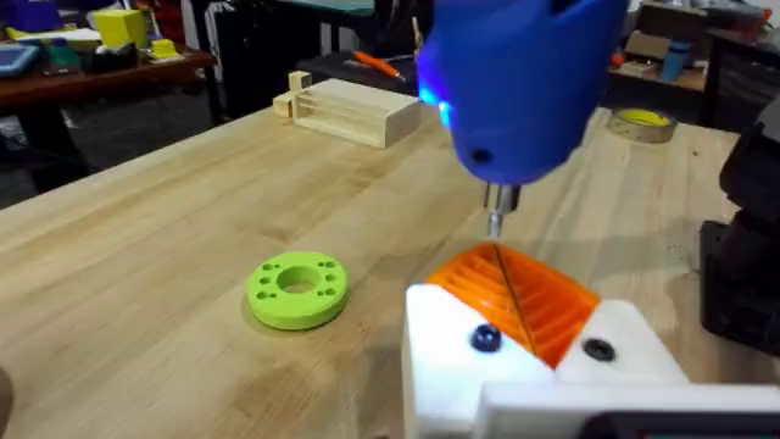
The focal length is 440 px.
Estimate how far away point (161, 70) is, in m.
1.387
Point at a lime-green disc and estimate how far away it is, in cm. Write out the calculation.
Position in the image: (296, 284)
Edge pixels: (248, 290), (346, 290)
Span in the image = 346 - 248 = 98 px
Physical span: about 8.4 cm
Depth = focal length * physical span / span in the image = 440 * 8.4 / 98 = 37.7 cm
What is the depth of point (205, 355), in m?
0.346
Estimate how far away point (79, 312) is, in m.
0.378
